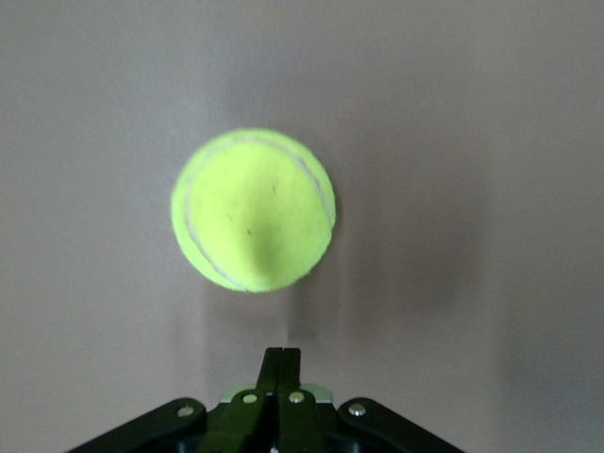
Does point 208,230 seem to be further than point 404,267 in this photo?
No

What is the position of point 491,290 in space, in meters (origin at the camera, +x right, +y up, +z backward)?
(0.097, -0.031, -0.189)

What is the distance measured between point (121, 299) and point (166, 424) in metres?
0.096

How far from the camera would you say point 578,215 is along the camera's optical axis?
18.7cm

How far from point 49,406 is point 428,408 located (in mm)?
197

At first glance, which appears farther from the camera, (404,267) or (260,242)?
(404,267)

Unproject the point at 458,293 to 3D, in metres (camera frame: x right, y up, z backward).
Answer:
(0.079, -0.032, -0.189)

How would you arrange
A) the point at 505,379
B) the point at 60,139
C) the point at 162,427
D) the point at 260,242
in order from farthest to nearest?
the point at 505,379, the point at 60,139, the point at 260,242, the point at 162,427

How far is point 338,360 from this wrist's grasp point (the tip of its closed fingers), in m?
0.038

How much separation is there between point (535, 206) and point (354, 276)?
0.100 metres

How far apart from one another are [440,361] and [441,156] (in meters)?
0.107

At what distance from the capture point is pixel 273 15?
0.171 m

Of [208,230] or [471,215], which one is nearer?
[208,230]

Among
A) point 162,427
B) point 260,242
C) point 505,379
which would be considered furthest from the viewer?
point 505,379

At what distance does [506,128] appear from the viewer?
0.181m

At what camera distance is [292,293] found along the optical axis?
185 mm

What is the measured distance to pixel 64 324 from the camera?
0.181m

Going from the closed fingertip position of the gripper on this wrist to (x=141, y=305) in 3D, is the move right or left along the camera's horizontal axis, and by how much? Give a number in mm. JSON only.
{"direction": "left", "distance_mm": 72}

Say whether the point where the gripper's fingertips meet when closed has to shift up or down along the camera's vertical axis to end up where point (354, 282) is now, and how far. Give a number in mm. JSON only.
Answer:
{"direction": "up", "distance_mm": 36}

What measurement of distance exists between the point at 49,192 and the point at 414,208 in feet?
0.586

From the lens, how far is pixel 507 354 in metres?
0.193

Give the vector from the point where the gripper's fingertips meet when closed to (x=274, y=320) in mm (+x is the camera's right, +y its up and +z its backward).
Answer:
(-5, 17, -21)

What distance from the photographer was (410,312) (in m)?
0.189

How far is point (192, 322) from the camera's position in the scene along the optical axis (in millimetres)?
184

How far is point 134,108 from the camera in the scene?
0.173m

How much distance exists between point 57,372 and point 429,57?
24.3 cm

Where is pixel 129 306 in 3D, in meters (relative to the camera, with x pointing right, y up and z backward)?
(-0.087, -0.038, -0.182)
